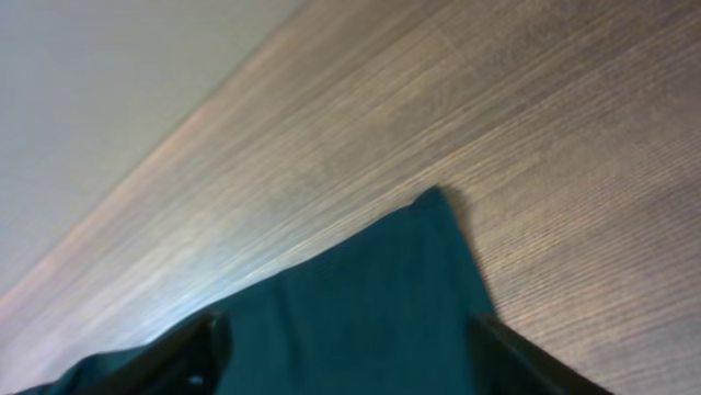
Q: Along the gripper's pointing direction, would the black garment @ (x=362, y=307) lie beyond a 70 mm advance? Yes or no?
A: yes
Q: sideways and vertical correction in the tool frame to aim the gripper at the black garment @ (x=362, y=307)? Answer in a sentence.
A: You'd move 10 mm to the right and 101 mm down.
